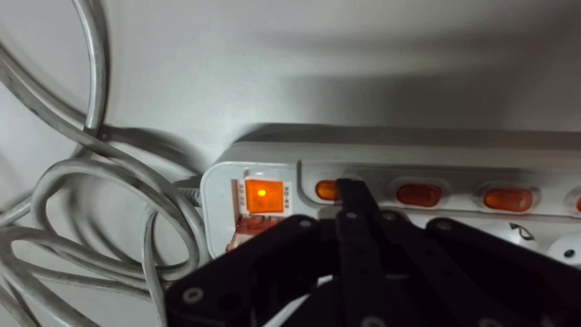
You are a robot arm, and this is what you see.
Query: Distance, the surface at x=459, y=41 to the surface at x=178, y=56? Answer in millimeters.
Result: About 157 millimeters, straight-line.
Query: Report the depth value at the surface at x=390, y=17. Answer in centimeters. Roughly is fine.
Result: About 18 centimeters.
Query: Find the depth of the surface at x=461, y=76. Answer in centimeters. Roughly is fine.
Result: That's 18 centimeters.
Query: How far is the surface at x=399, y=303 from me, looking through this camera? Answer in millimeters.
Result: Approximately 85 millimeters.
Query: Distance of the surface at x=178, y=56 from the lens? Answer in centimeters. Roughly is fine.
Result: 20 centimeters.
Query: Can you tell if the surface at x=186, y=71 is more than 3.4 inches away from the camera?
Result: Yep.
